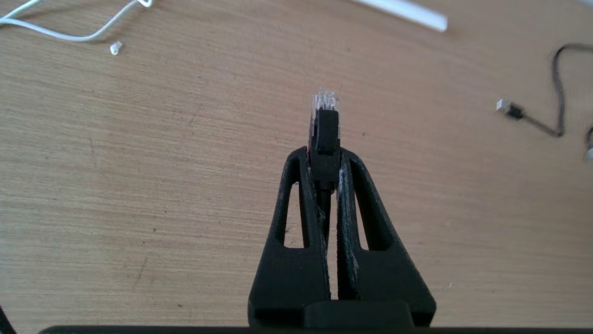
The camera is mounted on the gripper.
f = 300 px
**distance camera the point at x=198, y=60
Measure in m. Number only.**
0.232

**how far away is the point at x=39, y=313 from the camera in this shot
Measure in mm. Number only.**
178

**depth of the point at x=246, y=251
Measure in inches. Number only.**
8.8

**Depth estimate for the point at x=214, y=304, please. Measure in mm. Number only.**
211

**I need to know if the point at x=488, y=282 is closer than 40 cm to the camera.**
yes

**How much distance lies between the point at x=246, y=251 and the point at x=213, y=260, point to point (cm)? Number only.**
2.4

